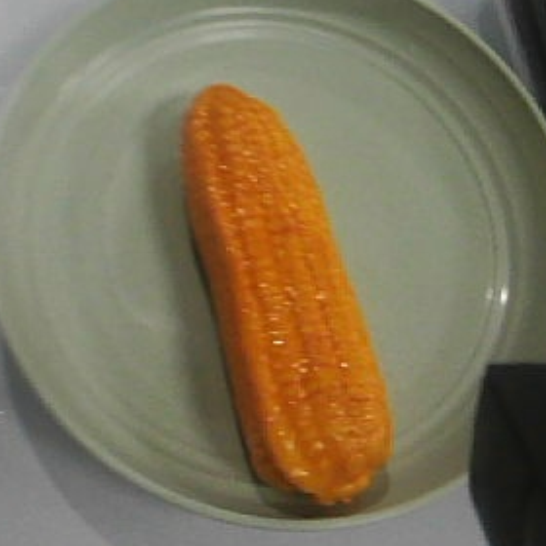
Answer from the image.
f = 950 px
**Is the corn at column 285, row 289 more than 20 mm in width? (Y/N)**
Y

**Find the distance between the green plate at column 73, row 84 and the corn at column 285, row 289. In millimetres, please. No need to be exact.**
Going straight from the green plate at column 73, row 84 to the corn at column 285, row 289 covers 103 mm.

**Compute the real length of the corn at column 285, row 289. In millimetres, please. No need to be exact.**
The overall length of the corn at column 285, row 289 works out to 133 mm.

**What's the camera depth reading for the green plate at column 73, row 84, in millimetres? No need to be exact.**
The camera is separated from the green plate at column 73, row 84 by 323 mm.

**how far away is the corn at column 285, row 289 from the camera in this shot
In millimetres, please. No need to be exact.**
The z-distance from the camera to the corn at column 285, row 289 is 282 mm.

